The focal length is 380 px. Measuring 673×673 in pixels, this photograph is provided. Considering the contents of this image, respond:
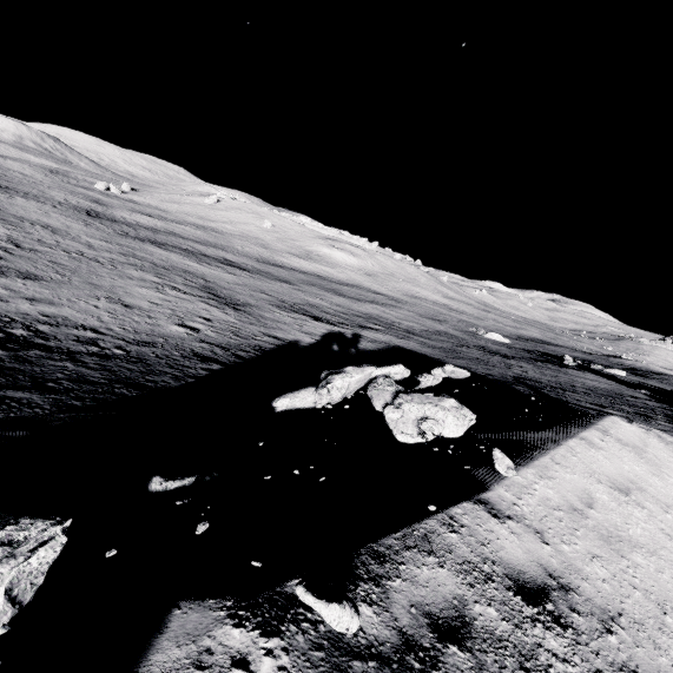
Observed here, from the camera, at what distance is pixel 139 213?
80389mm

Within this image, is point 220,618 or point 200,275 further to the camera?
point 200,275

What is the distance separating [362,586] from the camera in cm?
299

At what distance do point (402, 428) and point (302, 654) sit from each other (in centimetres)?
410

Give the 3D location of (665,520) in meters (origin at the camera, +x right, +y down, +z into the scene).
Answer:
(5.63, 3.14, 6.31)

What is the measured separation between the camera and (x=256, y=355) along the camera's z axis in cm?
2198

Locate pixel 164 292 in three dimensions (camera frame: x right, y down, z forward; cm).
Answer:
(-1375, -351, 3059)

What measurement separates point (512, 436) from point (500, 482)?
245cm

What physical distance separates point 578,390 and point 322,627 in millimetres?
36791

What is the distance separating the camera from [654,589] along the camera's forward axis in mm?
4683

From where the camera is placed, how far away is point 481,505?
4688 mm

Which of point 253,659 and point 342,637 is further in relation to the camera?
point 342,637

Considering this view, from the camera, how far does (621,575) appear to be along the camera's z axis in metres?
4.66

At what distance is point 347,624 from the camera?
7.69 feet

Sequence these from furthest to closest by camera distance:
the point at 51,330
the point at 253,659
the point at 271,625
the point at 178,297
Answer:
the point at 178,297 > the point at 51,330 > the point at 271,625 > the point at 253,659

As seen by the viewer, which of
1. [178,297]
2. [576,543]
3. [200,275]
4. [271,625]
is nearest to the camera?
[271,625]

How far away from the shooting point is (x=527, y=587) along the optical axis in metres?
3.80

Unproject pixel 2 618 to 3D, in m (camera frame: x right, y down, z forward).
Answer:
(-1.95, 1.65, 2.25)

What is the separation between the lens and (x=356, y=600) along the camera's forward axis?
2.87 meters

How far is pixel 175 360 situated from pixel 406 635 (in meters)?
17.3

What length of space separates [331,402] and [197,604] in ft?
15.6

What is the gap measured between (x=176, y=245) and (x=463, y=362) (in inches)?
1759

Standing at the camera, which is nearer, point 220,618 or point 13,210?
point 220,618
